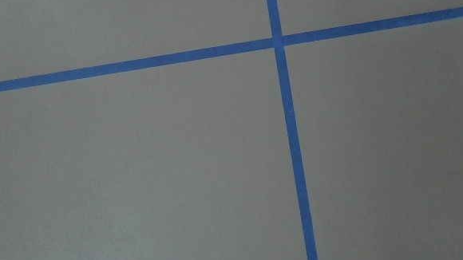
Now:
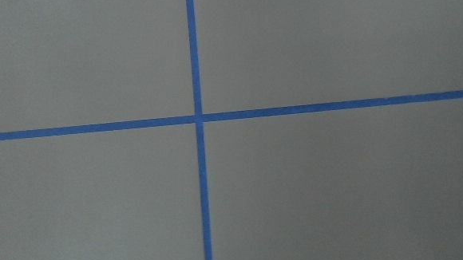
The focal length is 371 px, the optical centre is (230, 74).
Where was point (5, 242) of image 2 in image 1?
[44, 214]
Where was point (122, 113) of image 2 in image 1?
[178, 42]
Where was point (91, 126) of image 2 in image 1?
[139, 61]
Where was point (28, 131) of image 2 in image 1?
[59, 74]
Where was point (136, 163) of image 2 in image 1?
[202, 104]
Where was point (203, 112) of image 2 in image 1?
[284, 33]
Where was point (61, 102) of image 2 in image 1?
[98, 33]
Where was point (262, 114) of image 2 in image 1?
[359, 30]
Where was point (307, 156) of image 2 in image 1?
[421, 80]
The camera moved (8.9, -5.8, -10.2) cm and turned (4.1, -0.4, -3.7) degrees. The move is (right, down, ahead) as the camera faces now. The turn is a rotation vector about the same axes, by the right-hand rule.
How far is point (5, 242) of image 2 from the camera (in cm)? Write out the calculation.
Match in image 1: (44, 214)
Lens distortion: small
Without the rotation = (44, 214) rotated by (-4.1, 0.4, 3.7) degrees = (32, 232)
Shift in x = 32 - 5 = 27 px
Pixels from centre = 32 - 230 = -198 px
Depth = (focal length × move right - pixels from centre × move ahead) / shift = (371 × 8.9 - (-198) × (-10.2)) / 27 = (3301.9 - 2019.6) / 27 = 1282.3 / 27 = 47.5 cm
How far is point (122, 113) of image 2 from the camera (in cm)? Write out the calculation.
Match in image 1: (178, 42)
Lens distortion: small
Without the rotation = (178, 42) rotated by (-4.1, 0.4, 3.7) degrees = (182, 65)
Shift in x = 182 - 122 = 60 px
Pixels from centre = 182 - 230 = -48 px
Depth = (focal length × move right - pixels from centre × move ahead) / shift = (371 × 8.9 - (-48) × (-10.2)) / 60 = (3301.9 - 489.6) / 60 = 2812.3 / 60 = 46.9 cm
